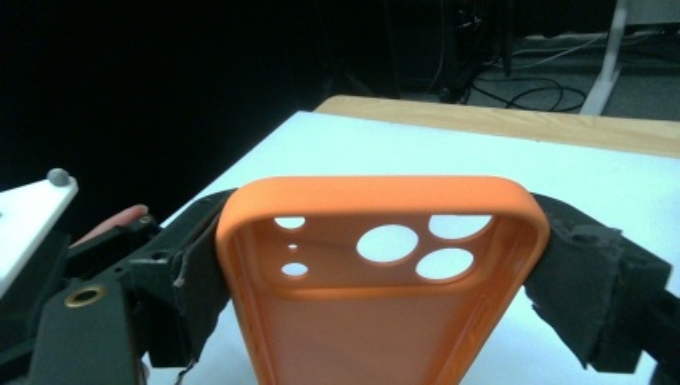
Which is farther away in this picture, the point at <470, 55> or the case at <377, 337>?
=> the point at <470, 55>
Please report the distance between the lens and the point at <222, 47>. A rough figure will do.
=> 43 inches
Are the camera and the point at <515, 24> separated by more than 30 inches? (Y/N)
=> Y
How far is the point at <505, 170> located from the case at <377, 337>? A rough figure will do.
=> 13 inches
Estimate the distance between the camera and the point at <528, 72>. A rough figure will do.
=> 67 inches
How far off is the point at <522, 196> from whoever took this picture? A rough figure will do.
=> 3 inches
